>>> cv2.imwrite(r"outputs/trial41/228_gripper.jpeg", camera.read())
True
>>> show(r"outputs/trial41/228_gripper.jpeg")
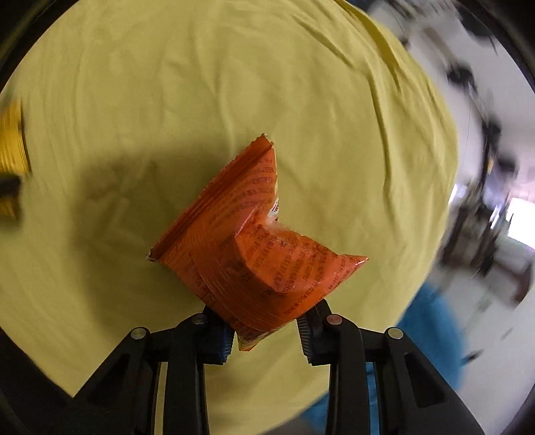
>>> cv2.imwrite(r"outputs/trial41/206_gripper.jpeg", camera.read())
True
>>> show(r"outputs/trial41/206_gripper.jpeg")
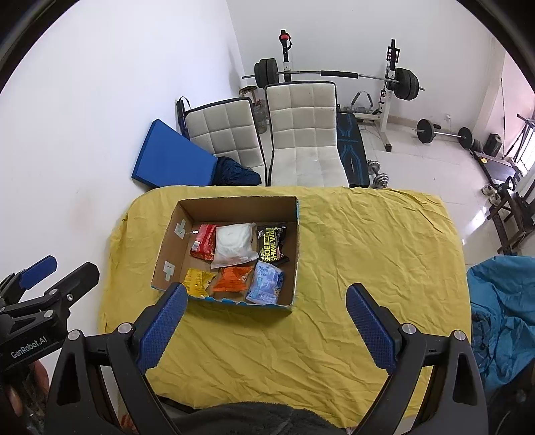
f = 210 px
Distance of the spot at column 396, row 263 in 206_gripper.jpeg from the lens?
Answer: approx. 50.2 cm
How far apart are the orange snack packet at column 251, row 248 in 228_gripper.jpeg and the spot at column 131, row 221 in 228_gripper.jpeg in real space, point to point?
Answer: approx. 8.4 cm
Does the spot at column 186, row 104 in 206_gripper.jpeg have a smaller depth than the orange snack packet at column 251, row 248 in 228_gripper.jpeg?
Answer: no
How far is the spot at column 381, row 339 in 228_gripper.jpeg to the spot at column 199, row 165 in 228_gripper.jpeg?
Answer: approx. 11.6 cm
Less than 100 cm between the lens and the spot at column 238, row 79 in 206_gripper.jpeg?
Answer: no
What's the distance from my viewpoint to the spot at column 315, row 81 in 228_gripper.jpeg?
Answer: approx. 9.7 cm
